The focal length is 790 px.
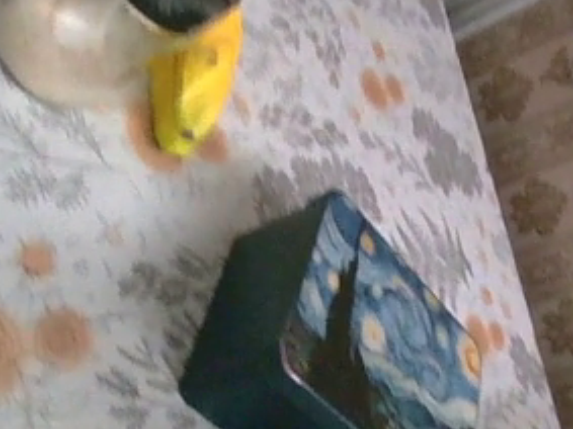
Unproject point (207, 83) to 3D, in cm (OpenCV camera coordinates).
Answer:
(-4.1, -6.9, 43.4)

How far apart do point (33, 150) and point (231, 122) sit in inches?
6.22

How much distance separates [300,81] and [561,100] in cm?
39.3

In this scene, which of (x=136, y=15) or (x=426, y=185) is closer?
(x=136, y=15)

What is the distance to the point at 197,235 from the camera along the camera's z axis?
18.32 inches

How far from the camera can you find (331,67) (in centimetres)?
65.6

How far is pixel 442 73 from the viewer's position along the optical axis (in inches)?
32.98

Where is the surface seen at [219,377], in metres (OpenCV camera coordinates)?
(-0.032, 0.081, 0.395)

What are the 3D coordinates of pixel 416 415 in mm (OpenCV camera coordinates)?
(74, 114, 436)

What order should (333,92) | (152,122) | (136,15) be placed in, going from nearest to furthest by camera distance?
(136,15) → (152,122) → (333,92)

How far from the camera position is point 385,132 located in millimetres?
691

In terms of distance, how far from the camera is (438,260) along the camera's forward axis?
0.686 metres

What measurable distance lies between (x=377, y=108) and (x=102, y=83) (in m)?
0.336

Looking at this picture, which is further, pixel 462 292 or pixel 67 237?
pixel 462 292

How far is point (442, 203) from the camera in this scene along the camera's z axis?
0.732 m

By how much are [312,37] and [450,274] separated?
237mm

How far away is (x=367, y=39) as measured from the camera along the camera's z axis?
0.725m

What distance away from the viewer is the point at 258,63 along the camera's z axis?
1.889 feet

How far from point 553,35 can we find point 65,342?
0.703m

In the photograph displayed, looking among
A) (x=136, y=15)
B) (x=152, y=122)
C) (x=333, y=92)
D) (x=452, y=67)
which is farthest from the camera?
(x=452, y=67)

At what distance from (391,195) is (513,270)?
0.220 m

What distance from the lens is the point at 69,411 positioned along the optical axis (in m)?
0.363

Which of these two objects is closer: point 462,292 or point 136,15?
point 136,15
